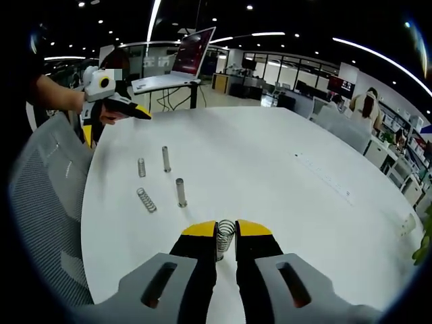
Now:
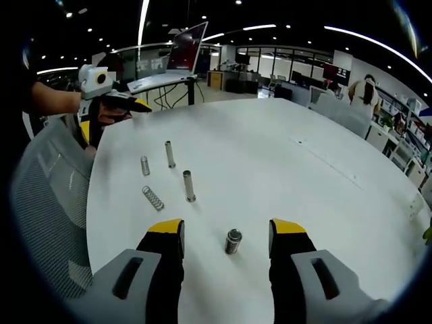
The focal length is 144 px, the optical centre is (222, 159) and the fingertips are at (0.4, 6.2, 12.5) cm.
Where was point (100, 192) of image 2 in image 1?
[97, 189]
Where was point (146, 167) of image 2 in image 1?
[143, 169]
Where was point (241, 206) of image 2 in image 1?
[230, 215]
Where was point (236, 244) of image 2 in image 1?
[222, 252]
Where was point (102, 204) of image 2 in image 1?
[99, 201]
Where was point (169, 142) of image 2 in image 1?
[166, 147]
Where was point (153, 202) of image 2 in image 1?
[147, 204]
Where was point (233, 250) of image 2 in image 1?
[220, 256]
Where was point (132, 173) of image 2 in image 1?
[128, 174]
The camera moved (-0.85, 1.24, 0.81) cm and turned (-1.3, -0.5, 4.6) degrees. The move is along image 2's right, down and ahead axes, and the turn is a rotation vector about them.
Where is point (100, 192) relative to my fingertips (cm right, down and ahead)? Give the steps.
In image 1: (97, 189)
Lens distortion: too large to triangulate
Depth by eye ≈ 20.6 cm
Right of the camera ≈ -24.5 cm
Down from the camera ≈ 6.8 cm
From the fingertips = (right, down, depth) - fingertips = (-24.5, 6.8, 20.6) - (0.4, 6.2, 12.5) = (-24.9, 0.6, 8.1) cm
Between the fingers? no
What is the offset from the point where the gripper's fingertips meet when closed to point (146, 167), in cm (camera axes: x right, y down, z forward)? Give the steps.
In image 1: (143, 169)
Lens distortion: too large to triangulate
Depth by eye ≈ 27.0 cm
Right of the camera ≈ -15.8 cm
Down from the camera ≈ 1.8 cm
From the fingertips = (right, down, depth) - fingertips = (-15.8, 1.8, 27.0) - (0.4, 6.2, 12.5) = (-16.2, -4.4, 14.5) cm
Between the fingers? no
